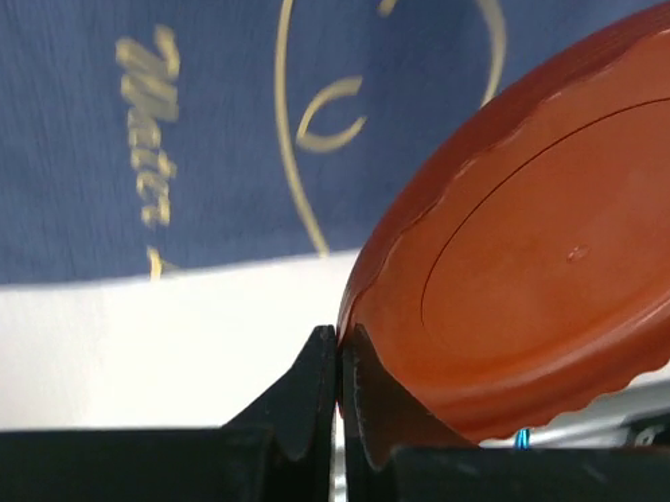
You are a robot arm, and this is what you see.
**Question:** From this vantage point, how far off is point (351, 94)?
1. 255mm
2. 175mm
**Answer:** 1

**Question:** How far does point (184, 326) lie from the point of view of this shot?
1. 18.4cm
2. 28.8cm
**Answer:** 2

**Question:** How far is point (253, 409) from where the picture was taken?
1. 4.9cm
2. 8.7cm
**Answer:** 2

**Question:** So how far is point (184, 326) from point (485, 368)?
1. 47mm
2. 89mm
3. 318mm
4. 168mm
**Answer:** 4

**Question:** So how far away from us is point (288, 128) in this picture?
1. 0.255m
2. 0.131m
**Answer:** 1

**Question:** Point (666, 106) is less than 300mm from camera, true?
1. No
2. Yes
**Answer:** 2

